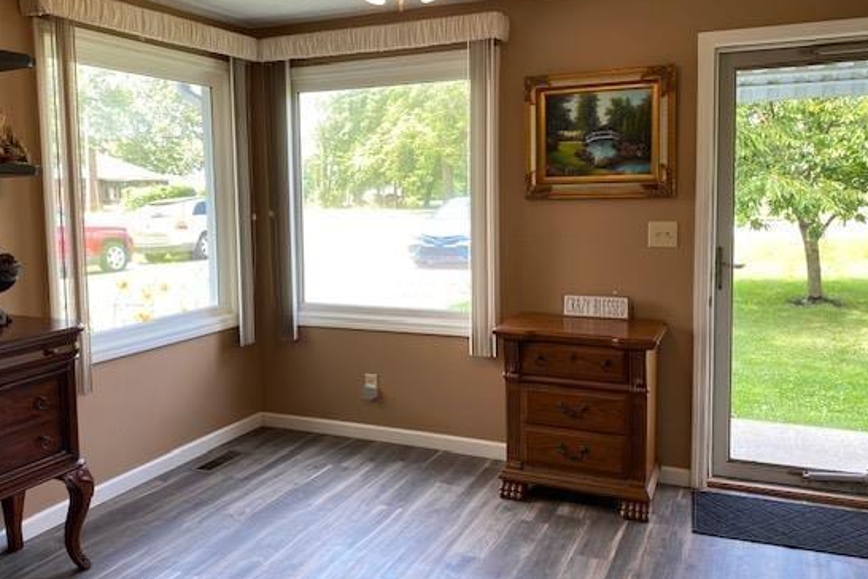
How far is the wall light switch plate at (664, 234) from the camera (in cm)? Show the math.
Endpoints: (647, 234), (678, 234)
Real size ≈ 14.6 cm
Size in pixels = 678 − 647 = 31 px
Focal length ≈ 720 px
Distance = focal length × real size ÷ size in pixels = 720 × 14.6 ÷ 31 = 339.1 cm
